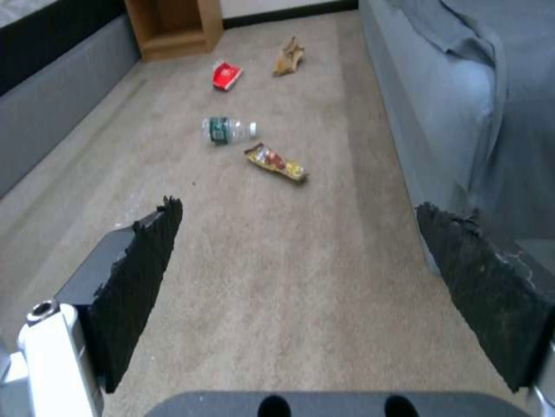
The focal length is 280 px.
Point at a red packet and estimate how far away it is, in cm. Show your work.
Position in the image: (226, 73)
Endpoints: (212, 72), (236, 80)
Size in pixels = √((236 - 212)² + (80 - 72)²) = 25 px
True size ≈ 10.2 cm
Distance from the camera = focal length · true size / size in pixels = 280 · 10.2 / 25 = 114.2 cm
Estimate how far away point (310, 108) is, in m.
0.981
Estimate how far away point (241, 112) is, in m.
1.035
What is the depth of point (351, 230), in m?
0.619
